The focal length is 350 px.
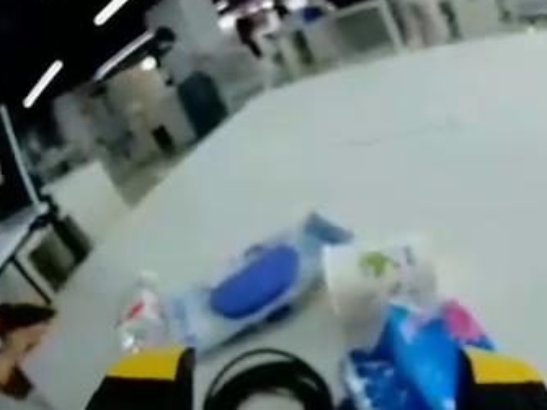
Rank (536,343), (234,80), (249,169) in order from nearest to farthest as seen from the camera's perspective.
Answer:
(536,343) < (249,169) < (234,80)

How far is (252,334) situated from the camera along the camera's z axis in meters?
0.32

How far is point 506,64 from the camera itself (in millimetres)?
595

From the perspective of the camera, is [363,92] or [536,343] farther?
[363,92]

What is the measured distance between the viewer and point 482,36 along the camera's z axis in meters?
2.36

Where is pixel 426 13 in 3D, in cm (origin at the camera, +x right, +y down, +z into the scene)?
(112.4, -146.9, 216.4)

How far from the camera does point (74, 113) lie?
185.78 inches

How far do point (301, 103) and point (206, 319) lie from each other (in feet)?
2.31

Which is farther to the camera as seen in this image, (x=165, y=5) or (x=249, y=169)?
(x=165, y=5)

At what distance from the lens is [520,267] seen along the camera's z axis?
23.4 centimetres

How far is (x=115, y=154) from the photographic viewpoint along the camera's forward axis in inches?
192.37

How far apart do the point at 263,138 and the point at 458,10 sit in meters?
2.67

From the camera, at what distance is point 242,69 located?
2856 mm

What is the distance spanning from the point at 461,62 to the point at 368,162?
0.47 metres

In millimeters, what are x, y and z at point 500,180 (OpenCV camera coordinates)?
(252, -27, 328)

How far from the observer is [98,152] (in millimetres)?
4895

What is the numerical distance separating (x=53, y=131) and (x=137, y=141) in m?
1.49

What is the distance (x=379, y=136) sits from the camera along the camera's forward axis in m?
0.55

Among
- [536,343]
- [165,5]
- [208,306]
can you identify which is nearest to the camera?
[536,343]

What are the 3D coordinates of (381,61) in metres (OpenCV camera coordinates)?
(0.331, -0.458, 0.995)

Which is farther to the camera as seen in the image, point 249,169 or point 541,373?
point 249,169

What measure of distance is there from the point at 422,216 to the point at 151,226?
515 mm

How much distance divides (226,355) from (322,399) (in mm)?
121
